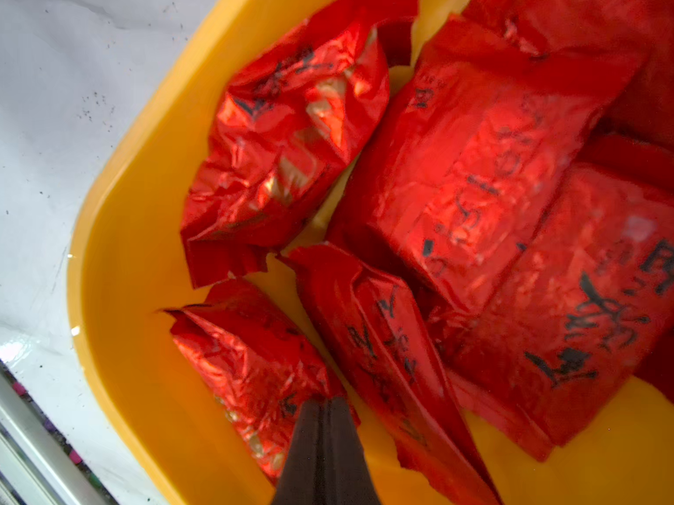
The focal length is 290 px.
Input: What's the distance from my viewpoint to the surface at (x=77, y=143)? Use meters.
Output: 0.148 m
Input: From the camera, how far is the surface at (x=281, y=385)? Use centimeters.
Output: 9.7 cm
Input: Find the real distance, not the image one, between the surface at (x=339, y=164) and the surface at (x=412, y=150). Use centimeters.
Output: 2.2 cm
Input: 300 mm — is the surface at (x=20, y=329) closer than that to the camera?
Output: yep
